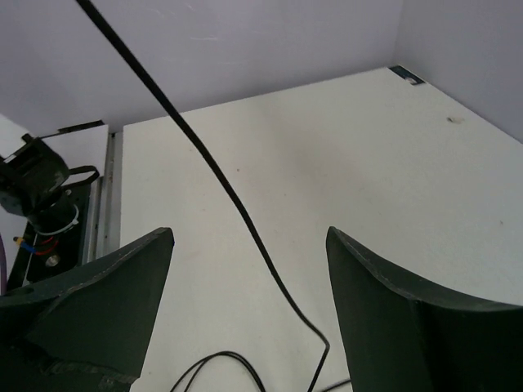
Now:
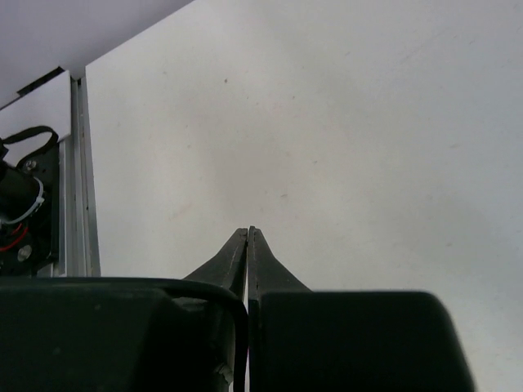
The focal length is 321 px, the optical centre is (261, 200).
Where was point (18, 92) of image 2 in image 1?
[59, 130]
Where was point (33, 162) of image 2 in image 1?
[69, 190]
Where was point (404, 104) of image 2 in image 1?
[355, 217]
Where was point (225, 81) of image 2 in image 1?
[238, 170]
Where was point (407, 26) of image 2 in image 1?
[365, 168]
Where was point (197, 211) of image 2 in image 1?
[204, 257]
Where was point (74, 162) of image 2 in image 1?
[102, 198]
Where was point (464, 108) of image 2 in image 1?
[390, 228]
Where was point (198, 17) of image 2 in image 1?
[223, 117]
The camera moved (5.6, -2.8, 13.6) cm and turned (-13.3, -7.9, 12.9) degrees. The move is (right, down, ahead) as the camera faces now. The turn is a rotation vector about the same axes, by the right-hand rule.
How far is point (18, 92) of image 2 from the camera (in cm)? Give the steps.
In image 1: (59, 130)
Lens distortion: small
With the camera's turn undone = (59, 130) rotated by (13.3, 7.9, -12.9) degrees = (88, 99)
Shift in x = 88 − 18 = 70 px
Pixels from centre = 88 − 261 = -173 px
Depth = (focal length × move right − pixels from centre × move ahead) / shift = (321 × 5.6 − (-173) × 13.6) / 70 = (1797.6 − (-2352.8)) / 70 = 4150.4 / 70 = 59.3 cm
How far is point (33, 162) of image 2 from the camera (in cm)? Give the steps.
In image 1: (69, 190)
Lens distortion: small
With the camera's turn undone = (69, 190) rotated by (13.3, 7.9, -12.9) degrees = (116, 154)
Shift in x = 116 − 33 = 83 px
Pixels from centre = 116 − 261 = -145 px
Depth = (focal length × move right − pixels from centre × move ahead) / shift = (321 × 5.6 − (-145) × 13.6) / 83 = (1797.6 − (-1972)) / 83 = 3769.6 / 83 = 45.4 cm
